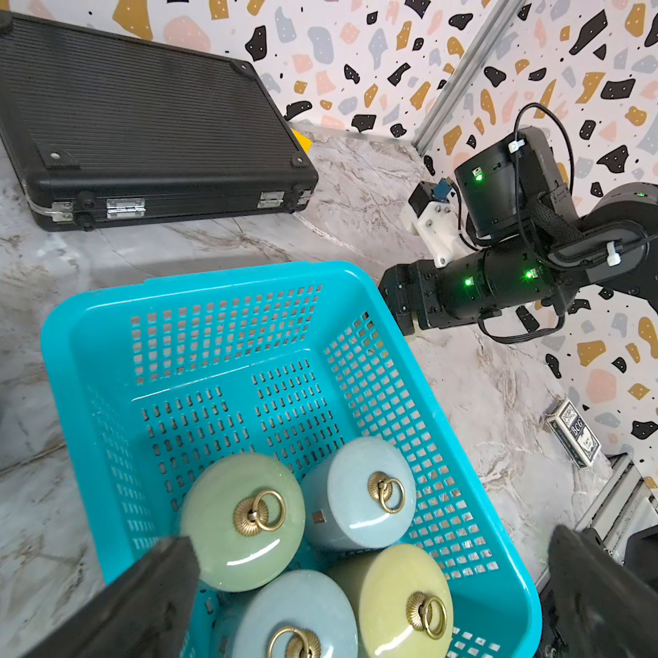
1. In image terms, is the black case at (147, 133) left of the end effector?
Yes.
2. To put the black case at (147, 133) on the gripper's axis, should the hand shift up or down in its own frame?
up
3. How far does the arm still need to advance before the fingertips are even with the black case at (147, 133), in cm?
35.5
